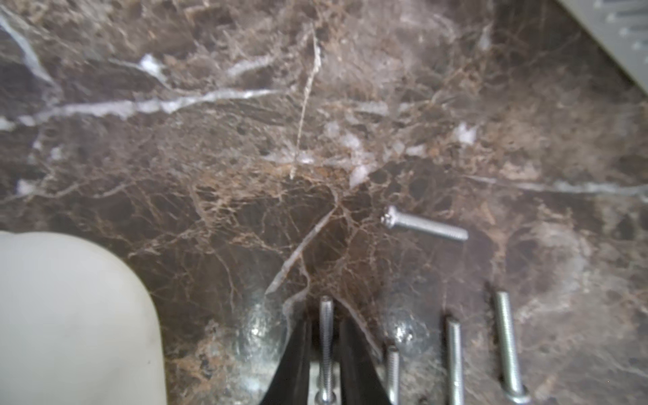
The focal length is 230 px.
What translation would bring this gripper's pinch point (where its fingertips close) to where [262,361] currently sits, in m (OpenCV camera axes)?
(-0.027, 0.014, 0.005)

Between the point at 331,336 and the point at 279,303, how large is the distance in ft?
0.085

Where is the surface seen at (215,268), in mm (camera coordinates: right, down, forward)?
(-45, 26, 96)

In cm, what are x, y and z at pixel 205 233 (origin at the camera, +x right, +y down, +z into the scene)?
(-4.8, 1.2, 9.5)

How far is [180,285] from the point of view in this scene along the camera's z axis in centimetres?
9.7

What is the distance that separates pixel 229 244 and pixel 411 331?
8.5 cm

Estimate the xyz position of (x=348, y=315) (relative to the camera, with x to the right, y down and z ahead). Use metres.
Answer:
(0.012, 0.045, 0.097)

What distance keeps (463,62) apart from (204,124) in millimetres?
102

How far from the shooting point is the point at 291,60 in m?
0.087

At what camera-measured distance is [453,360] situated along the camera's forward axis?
0.095 metres

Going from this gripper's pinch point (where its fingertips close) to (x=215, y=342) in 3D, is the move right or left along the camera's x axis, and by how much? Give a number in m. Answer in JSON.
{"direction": "left", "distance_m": 0.047}

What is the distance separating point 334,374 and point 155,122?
0.408ft

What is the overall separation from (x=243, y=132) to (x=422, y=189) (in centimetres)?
7.5

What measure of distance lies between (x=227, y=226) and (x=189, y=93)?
51 mm

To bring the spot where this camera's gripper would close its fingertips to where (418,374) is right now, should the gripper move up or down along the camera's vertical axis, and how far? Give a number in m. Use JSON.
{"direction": "down", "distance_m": 0.020}

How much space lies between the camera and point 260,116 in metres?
0.090

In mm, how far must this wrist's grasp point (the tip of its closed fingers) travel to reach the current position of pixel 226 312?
42

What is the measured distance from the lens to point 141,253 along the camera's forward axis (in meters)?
0.096

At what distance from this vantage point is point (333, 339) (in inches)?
3.88

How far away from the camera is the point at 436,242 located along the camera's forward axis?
94 mm

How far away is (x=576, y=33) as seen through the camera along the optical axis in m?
0.085

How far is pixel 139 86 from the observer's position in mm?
89
